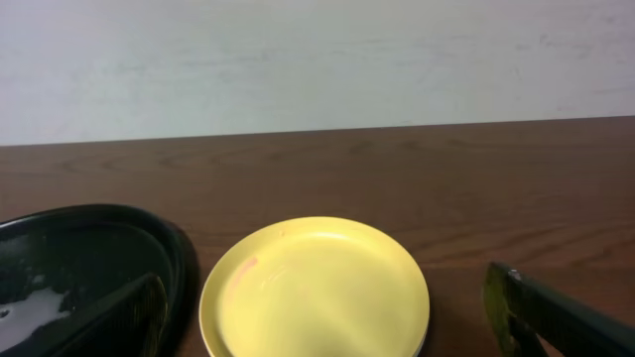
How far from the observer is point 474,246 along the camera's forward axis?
33.6 cm

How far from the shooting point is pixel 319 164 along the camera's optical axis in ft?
1.702

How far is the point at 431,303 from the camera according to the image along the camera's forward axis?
28.0 cm

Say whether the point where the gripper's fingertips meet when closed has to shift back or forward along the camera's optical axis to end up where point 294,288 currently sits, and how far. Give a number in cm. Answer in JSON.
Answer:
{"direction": "forward", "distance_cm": 20.5}

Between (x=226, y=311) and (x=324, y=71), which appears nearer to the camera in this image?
(x=226, y=311)

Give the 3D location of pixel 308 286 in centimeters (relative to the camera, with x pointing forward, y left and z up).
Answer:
(30.1, 0.6, -10.2)

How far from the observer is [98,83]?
0.609 m

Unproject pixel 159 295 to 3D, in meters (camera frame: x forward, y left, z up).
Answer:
(0.094, 0.046, -0.035)

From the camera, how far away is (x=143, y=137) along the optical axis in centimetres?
66.3

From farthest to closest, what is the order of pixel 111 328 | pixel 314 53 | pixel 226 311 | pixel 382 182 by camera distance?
pixel 314 53, pixel 382 182, pixel 226 311, pixel 111 328

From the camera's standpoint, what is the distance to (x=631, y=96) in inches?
22.45

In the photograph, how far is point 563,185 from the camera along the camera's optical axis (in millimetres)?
419

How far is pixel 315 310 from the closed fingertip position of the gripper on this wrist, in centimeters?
20.1

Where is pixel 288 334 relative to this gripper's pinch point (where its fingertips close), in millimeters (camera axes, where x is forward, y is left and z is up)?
(166, 21, -93)

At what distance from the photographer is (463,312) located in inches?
10.63

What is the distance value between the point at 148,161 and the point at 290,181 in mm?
282

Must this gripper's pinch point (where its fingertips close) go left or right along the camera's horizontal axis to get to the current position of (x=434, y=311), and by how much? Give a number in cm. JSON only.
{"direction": "right", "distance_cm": 10.2}

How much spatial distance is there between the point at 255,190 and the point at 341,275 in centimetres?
20.5

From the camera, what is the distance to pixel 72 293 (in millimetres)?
313

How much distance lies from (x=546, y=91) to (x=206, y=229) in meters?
0.617

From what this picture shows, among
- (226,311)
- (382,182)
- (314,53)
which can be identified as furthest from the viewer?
(314,53)

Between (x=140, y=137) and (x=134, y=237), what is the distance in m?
0.355

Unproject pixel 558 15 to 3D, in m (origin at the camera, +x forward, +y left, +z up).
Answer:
(0.512, -0.391, 0.260)

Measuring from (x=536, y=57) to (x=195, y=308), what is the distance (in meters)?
0.639

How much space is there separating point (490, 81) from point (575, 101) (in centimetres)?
16.5

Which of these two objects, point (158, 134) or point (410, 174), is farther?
point (158, 134)
